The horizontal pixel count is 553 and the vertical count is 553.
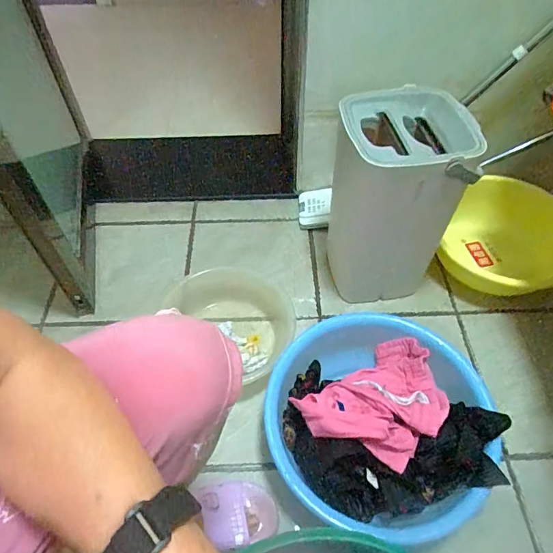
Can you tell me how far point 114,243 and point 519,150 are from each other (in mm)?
983

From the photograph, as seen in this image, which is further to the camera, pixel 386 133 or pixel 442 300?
pixel 442 300

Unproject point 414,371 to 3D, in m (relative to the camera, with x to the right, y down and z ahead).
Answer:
(0.240, 0.164, 0.740)

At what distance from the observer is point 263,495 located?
2.231ft

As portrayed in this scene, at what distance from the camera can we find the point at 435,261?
91.4cm

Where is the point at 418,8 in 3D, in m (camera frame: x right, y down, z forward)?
(0.275, -0.518, 0.824)

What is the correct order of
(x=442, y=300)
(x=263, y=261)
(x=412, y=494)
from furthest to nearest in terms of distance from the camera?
(x=263, y=261) > (x=442, y=300) > (x=412, y=494)

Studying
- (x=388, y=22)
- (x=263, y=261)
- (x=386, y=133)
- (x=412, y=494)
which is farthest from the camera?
(x=263, y=261)

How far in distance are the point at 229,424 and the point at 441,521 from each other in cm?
36.7

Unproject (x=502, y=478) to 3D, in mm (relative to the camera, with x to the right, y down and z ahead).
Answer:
(325, 291, 612)

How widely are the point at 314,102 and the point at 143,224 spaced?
1.651 feet

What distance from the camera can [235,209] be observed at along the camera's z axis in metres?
1.100

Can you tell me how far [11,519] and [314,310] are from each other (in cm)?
68.4

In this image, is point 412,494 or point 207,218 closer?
point 412,494

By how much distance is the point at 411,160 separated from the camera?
644 millimetres

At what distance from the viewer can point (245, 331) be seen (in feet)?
2.894

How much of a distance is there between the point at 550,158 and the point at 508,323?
1.373 ft

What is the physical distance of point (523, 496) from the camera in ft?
2.306

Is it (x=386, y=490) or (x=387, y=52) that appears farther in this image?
(x=387, y=52)

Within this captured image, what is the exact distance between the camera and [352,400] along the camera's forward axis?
68.2cm

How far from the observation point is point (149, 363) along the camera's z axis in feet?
1.082

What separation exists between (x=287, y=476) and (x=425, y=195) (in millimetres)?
492

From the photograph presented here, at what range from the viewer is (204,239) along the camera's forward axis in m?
1.069
